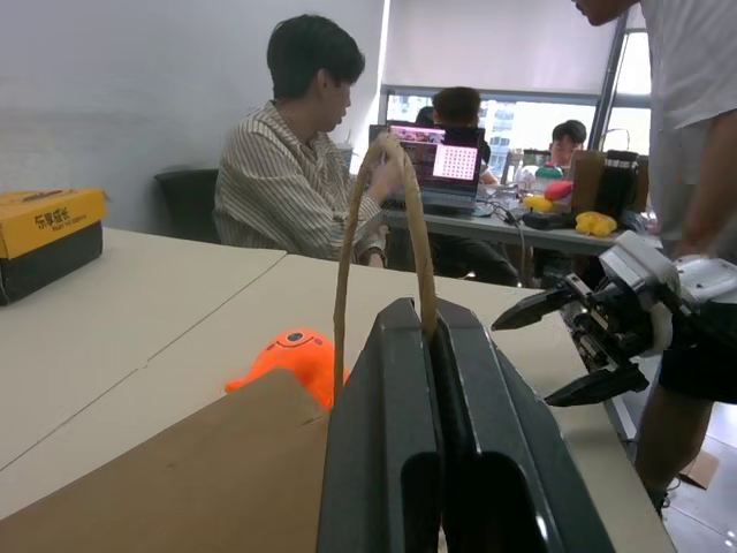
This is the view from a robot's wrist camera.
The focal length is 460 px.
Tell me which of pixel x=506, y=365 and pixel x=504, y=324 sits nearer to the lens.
Pixel x=506, y=365.
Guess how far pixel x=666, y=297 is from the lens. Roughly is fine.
12 inches.
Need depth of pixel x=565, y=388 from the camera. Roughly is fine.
13 inches.
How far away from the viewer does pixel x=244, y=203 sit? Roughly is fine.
40 inches.
